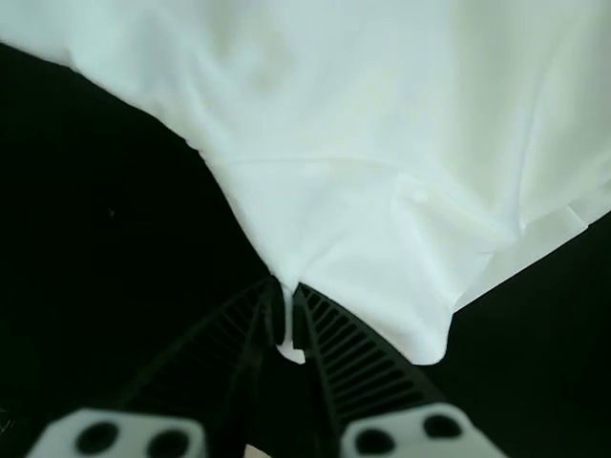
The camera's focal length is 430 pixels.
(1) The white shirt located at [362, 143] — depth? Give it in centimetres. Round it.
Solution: 16 centimetres.
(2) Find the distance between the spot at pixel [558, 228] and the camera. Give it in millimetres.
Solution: That's 184 millimetres.
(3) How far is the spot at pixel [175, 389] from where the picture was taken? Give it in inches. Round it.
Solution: That's 3 inches.
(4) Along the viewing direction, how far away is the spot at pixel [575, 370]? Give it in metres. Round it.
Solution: It's 0.23 metres away.
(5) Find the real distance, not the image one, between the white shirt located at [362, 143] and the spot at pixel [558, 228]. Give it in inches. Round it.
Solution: Around 4 inches, point to point.
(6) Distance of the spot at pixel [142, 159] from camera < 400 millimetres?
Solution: yep
